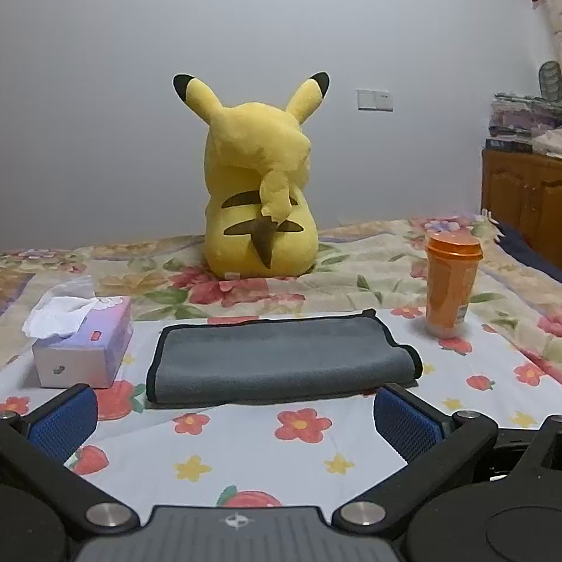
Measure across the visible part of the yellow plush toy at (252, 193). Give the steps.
Actual span ≈ 34.4 cm
Edge pixels: (251, 103), (254, 276)
Apparent span = √((254 - 251)² + (276 - 103)²) = 173 px
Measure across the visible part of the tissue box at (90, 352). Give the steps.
Actual span ≈ 7.3 cm
Edge pixels: (79, 328), (106, 387)
Apparent span = √((106 - 79)² + (387 - 328)²) = 65 px
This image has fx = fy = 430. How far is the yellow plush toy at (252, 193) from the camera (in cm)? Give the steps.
Depth = focal length × actual span / apparent span = 430 × 34.4 / 173 = 85.5 cm
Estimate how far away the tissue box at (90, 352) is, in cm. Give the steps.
Depth = focal length × actual span / apparent span = 430 × 7.3 / 65 = 48.3 cm
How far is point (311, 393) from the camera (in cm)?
43.7
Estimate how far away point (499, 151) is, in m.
1.676
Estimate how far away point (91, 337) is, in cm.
45.8
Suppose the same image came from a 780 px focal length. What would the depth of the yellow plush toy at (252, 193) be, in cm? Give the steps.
Depth = focal length × actual span / apparent span = 780 × 34.4 / 173 = 155.1 cm
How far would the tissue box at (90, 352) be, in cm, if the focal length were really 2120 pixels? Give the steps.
Depth = focal length × actual span / apparent span = 2120 × 7.3 / 65 = 238.1 cm
